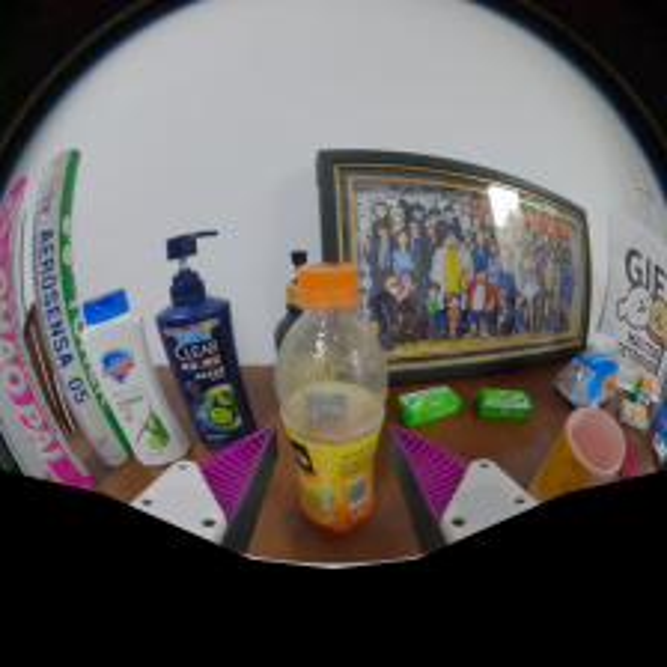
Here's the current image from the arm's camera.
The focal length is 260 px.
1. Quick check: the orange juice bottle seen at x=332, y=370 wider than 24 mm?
yes
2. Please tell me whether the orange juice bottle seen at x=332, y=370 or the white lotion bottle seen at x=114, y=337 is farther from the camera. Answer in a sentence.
The white lotion bottle is farther.
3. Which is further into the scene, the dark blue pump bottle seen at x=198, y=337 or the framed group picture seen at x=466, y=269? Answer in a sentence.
The framed group picture lies farther out.
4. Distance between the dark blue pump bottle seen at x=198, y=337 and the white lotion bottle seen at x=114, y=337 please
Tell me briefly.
Somewhere around 96 mm.
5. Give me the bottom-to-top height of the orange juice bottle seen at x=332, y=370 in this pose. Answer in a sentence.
It stands 210 mm high.
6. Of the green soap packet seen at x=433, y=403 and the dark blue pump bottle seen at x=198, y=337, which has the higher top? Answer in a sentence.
It's the dark blue pump bottle.
